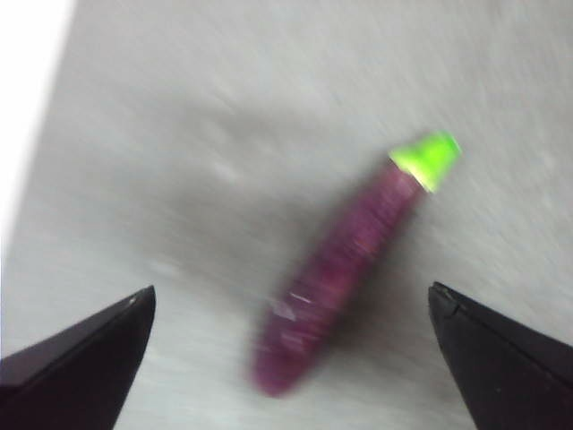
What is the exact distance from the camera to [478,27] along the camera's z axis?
9.05 inches

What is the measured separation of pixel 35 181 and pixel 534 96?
0.421 metres

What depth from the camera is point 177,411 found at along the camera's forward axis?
31.2 centimetres

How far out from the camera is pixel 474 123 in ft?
0.751

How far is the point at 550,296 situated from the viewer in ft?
0.685

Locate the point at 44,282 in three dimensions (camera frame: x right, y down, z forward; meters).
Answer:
(-0.235, 0.063, 0.385)

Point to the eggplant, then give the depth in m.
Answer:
(345,260), 0.226 m

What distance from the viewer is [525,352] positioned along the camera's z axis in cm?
8.7

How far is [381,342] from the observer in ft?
0.810

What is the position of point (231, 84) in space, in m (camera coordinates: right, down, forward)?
(-0.046, -0.098, 0.303)

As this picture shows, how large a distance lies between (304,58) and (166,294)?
0.206 metres

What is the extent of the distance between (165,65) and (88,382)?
0.293 metres

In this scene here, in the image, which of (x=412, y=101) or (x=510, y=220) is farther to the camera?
(x=412, y=101)

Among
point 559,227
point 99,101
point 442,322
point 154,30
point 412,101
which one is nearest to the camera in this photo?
point 442,322

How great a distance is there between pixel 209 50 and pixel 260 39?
0.148 feet

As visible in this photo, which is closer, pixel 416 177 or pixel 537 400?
pixel 537 400

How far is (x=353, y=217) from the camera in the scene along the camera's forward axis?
229mm

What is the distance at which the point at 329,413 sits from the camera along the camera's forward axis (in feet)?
0.851
